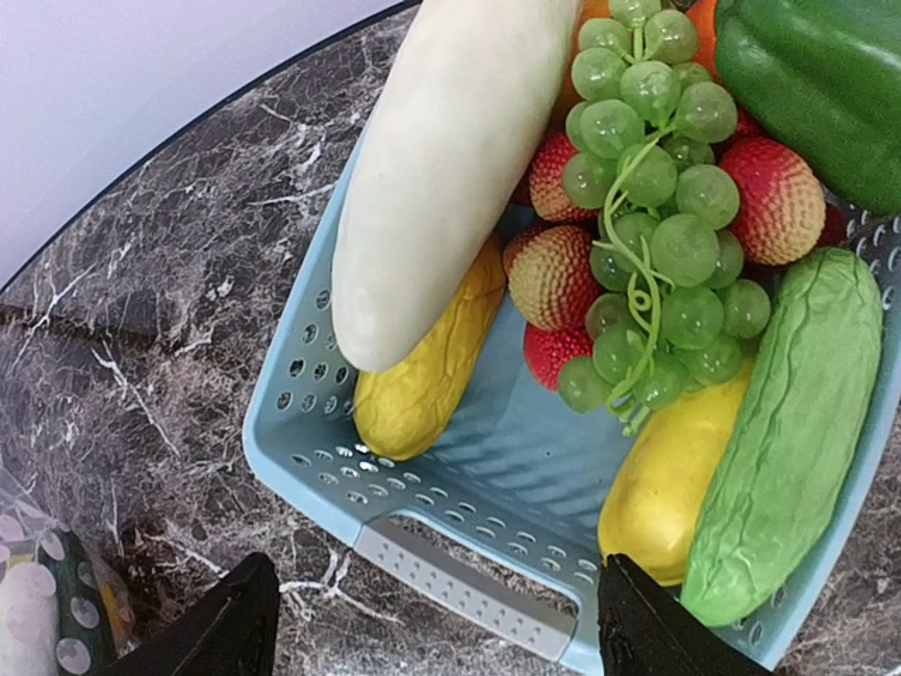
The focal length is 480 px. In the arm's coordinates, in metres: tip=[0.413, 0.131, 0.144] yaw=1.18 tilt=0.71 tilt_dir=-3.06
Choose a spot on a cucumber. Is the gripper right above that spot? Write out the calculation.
Cucumber: at (770, 499)
Going straight down, the gripper lands at: (542, 496)
Offset right in the picture: about 0.080 m
Offset up in the picture: about 0.009 m
Picture right, in the arm's axes = (cos(yaw), sin(yaw)) = (cos(1.18), sin(1.18)) = (0.381, 0.925)
Picture up, in the arm's axes = (-sin(yaw), cos(yaw)) = (-0.925, 0.381)
Move = offset right * picture right + offset up * picture up = 0.080 * (0.381, 0.925) + 0.009 * (-0.925, 0.381) = (0.022, 0.077) m
New position = tip + move = (0.413, 0.131) + (0.022, 0.077) = (0.435, 0.208) m
Distance to move = sqrt(0.022^2 + 0.077^2) = 0.080 m
Lined up (within 0.02 m)? 0.080 >= 0.02, so no
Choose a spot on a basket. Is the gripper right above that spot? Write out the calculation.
Basket: at (514, 482)
Going straight down, the gripper lands at: (542, 496)
Offset right in the picture: about -0.013 m
Offset up in the picture: about 0.007 m
Picture right, in the arm's axes = (cos(yaw), sin(yaw)) = (cos(1.18), sin(1.18)) = (0.381, 0.925)
Picture up, in the arm's axes = (-sin(yaw), cos(yaw)) = (-0.925, 0.381)
Move = offset right * picture right + offset up * picture up = -0.013 * (0.381, 0.925) + 0.007 * (-0.925, 0.381) = (-0.011, -0.009) m
New position = tip + move = (0.413, 0.131) + (-0.011, -0.009) = (0.402, 0.122) m
Distance to move = sqrt((-0.011)^2 + (-0.009)^2) = 0.014 m
Lined up (within 0.02 m)? 0.014 < 0.02, so yes
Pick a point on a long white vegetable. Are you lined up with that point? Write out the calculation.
Long white vegetable: at (458, 123)
Going straight down, the gripper lands at: (542, 496)
Offset right in the picture: about -0.002 m
Offset up in the picture: about 0.123 m
Picture right, in the arm's axes = (cos(yaw), sin(yaw)) = (cos(1.18), sin(1.18)) = (0.381, 0.925)
Picture up, in the arm's axes = (-sin(yaw), cos(yaw)) = (-0.925, 0.381)
Move = offset right * picture right + offset up * picture up = -0.002 * (0.381, 0.925) + 0.123 * (-0.925, 0.381) = (-0.115, 0.045) m
New position = tip + move = (0.413, 0.131) + (-0.115, 0.045) = (0.298, 0.176) m
Distance to move = sqrt((-0.115)^2 + 0.045^2) = 0.123 m
Lined up (within 0.02 m)? 0.123 >= 0.02, so no
